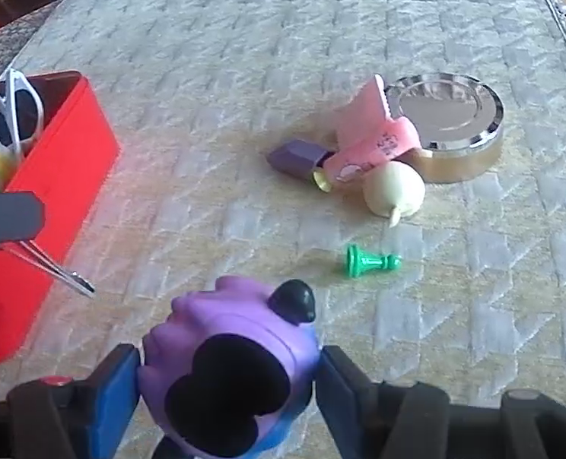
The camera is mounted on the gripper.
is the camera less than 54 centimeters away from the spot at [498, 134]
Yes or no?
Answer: yes
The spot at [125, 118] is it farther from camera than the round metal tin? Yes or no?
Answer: yes
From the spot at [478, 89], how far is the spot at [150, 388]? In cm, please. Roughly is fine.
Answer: approximately 27 centimeters
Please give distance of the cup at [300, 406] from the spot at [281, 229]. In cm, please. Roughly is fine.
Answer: not in the image
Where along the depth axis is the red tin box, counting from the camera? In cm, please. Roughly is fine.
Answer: approximately 31 centimeters
